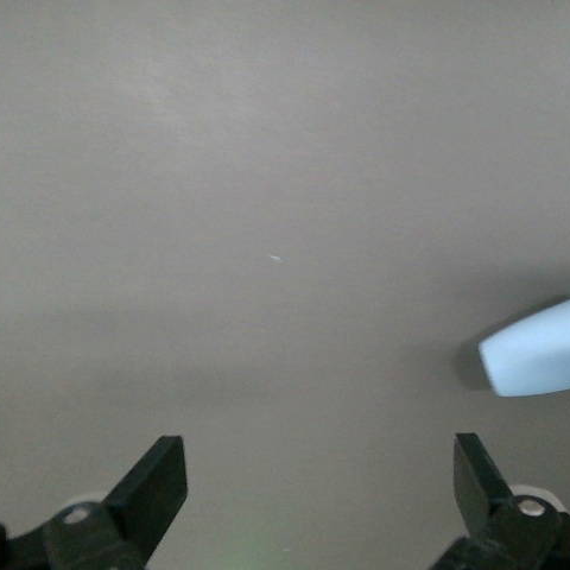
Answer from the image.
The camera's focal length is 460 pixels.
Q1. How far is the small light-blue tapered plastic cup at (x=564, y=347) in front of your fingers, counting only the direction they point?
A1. 0.223 meters

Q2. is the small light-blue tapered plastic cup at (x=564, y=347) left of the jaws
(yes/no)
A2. No

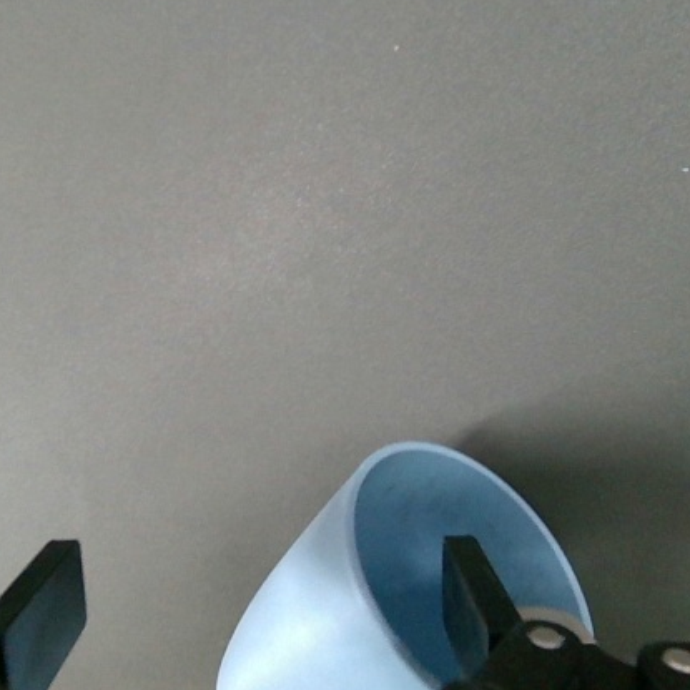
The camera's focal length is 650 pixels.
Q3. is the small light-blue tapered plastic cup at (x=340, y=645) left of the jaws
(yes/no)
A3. No

